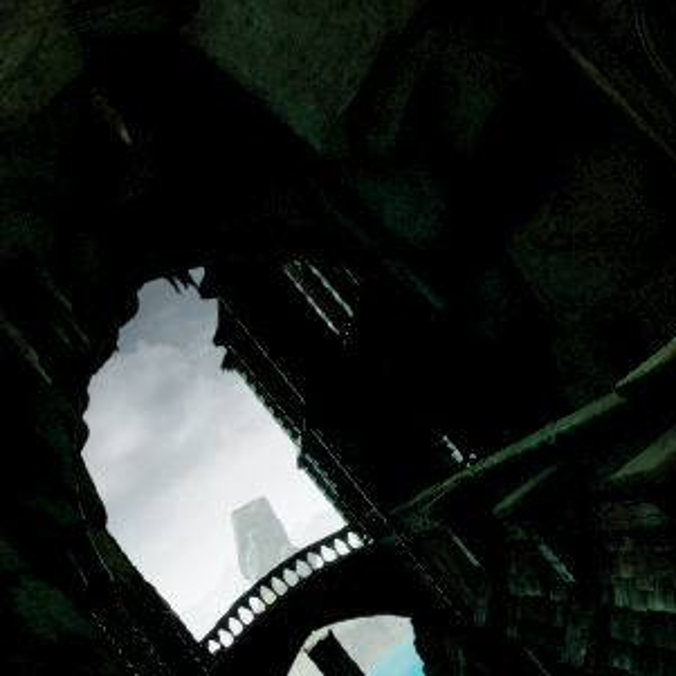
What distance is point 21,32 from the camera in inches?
511

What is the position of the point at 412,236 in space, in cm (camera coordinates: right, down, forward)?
(132, -178, 1457)

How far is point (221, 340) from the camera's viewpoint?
3186 cm

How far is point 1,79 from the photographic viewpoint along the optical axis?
41.7ft

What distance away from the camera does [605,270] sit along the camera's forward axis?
41.1 feet

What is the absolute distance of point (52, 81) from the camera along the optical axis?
13123 millimetres

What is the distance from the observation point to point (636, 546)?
9197mm

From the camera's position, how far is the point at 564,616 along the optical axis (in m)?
11.3

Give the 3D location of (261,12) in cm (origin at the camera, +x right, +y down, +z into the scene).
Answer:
(-140, -532, 1321)

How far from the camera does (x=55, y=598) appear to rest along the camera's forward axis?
456 inches

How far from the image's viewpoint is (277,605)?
28771mm

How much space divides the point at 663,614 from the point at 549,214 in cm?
684

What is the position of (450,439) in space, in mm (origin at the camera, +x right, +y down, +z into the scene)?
(4671, 4549, 31284)

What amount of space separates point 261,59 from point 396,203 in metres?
3.49
